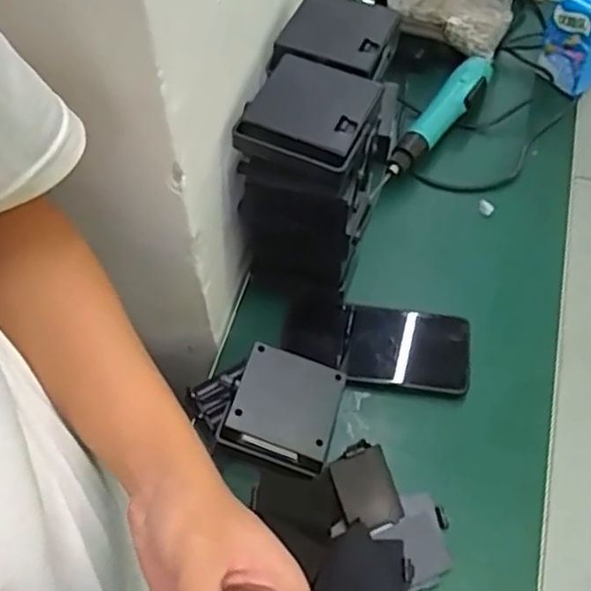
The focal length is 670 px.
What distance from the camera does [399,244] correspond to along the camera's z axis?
71.0 centimetres

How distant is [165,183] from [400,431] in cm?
29.9

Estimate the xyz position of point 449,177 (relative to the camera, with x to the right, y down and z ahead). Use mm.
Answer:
(169, -130, 742)

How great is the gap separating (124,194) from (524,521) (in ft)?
1.342

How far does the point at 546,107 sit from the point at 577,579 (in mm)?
541

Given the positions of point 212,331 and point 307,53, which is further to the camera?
point 212,331

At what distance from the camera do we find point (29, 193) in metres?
0.332

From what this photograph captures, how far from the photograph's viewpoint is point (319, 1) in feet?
1.914

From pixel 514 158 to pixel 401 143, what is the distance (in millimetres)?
136

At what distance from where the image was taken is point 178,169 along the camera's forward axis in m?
0.433

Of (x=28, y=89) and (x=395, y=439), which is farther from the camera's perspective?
(x=395, y=439)

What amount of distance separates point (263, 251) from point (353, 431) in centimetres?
18.2

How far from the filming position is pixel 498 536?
548 mm

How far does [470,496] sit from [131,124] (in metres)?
0.400

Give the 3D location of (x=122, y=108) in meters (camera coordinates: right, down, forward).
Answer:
(-0.104, -0.112, 0.395)

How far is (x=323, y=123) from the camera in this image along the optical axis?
1.632 feet

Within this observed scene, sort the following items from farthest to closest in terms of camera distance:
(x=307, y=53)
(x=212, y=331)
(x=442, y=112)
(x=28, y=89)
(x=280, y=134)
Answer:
(x=442, y=112), (x=212, y=331), (x=307, y=53), (x=280, y=134), (x=28, y=89)

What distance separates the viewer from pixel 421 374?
605 millimetres

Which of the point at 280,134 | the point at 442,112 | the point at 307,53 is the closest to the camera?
the point at 280,134

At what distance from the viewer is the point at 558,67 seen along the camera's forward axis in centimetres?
80.0

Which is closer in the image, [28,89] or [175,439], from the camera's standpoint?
[28,89]

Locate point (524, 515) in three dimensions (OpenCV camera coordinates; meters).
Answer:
(0.186, 0.178, 0.555)

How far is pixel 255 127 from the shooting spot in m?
0.490
